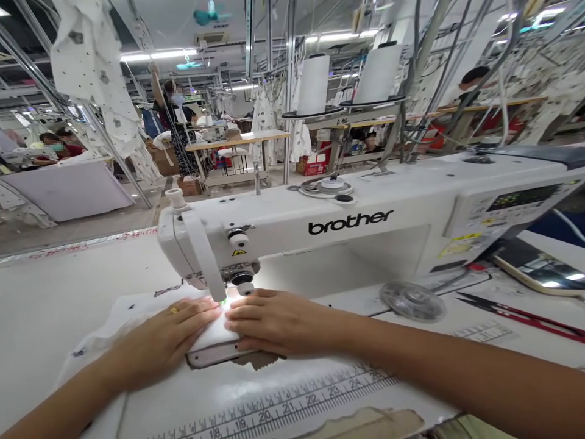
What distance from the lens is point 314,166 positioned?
113.65 inches

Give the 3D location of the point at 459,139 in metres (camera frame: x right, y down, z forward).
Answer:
(2.585, -1.734, 4.000)

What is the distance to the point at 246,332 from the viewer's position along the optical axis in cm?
22.5

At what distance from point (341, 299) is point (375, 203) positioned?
0.21 m

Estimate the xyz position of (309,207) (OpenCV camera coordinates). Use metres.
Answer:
(0.014, -0.015, 0.194)

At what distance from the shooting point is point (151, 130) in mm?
4836

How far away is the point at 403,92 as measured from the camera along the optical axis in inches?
18.46

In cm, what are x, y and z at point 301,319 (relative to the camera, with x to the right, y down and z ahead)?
(0.8, 14.9, 22.8)

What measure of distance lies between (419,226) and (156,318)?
364mm

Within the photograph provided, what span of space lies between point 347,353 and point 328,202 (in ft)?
0.71

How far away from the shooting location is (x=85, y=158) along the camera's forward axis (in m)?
1.58

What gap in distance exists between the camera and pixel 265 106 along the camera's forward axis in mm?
2289

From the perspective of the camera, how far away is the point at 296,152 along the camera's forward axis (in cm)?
256.2

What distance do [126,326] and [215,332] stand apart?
12.4 centimetres

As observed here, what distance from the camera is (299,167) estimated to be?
2.97 meters

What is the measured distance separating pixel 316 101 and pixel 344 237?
1.198ft

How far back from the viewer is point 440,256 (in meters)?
0.35

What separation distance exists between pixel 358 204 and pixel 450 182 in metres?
0.11
